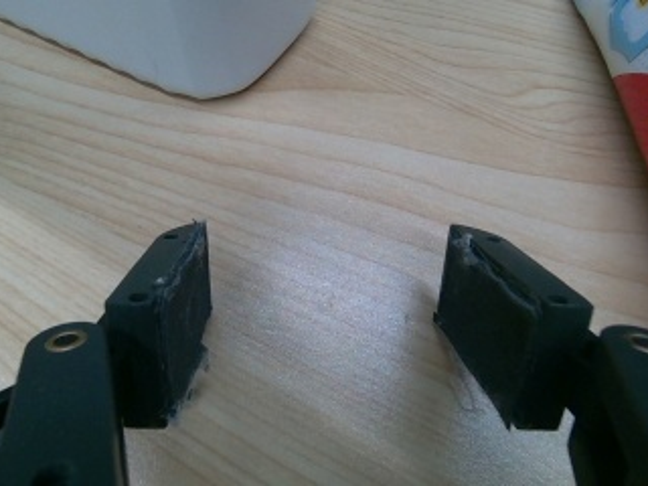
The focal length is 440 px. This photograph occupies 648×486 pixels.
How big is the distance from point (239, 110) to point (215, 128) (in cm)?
1.0

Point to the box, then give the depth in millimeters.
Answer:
[167,39], 117 millimeters

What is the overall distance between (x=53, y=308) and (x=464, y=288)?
9.5 cm

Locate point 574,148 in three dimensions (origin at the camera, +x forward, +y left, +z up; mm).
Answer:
(139, -76, 29)

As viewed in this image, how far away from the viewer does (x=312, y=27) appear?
0.528 feet

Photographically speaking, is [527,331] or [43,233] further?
[43,233]

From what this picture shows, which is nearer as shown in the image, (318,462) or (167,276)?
(167,276)

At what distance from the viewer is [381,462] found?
93 mm

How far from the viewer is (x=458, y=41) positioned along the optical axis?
0.529 ft

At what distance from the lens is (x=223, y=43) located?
121mm

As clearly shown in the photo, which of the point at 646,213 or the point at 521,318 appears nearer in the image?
the point at 521,318

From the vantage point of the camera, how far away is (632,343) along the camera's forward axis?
68 mm

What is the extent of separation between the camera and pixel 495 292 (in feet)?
0.258

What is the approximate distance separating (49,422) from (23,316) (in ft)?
0.224

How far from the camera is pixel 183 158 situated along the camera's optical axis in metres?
0.128

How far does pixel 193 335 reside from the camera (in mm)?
80

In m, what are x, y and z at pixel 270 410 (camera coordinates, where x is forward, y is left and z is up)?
(0.096, 0.012, -0.037)

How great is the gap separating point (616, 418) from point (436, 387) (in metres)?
0.045
